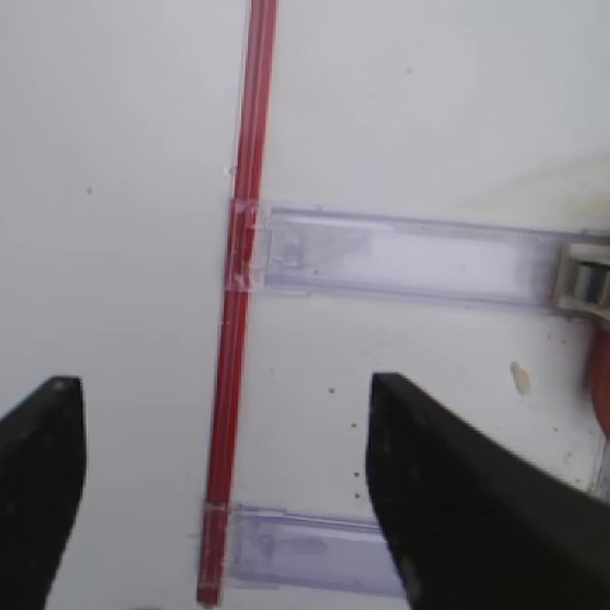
Prompt: Determine the axial distance between the fingertips and the red strip at [240, 306].
Response: Roughly 140 millimeters.

Prompt: Sideways, where's the red strip at [240, 306] compared to the fingertips?
Response: Right 8 millimeters.

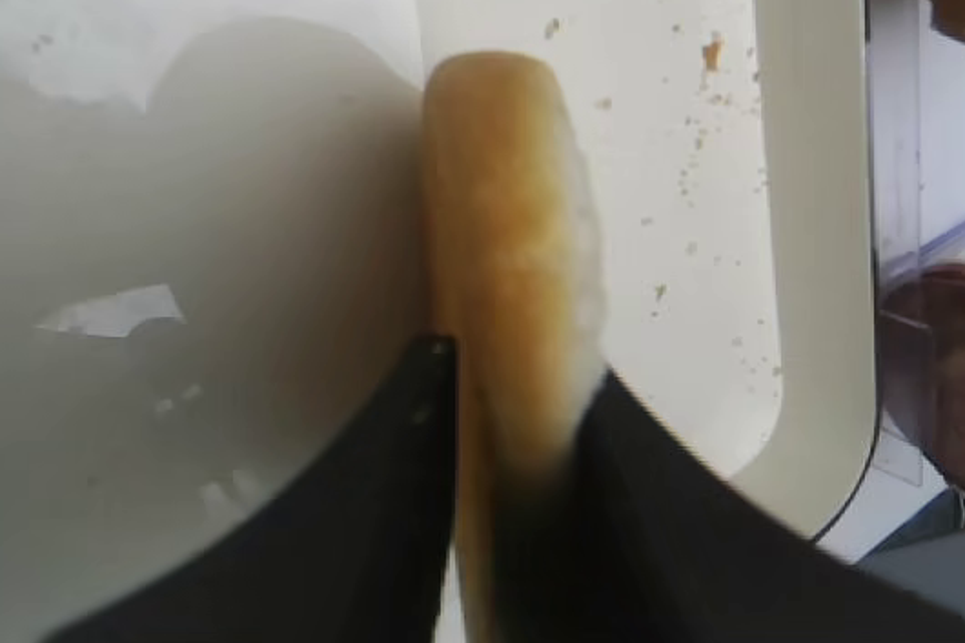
Prompt: Determine the axial distance between the fingertips and the tray at [805, 164].
Response: Roughly 105 millimeters.

Prompt: Sideways, where's the tray at [805, 164] compared to the fingertips?
Response: Right 76 millimeters.

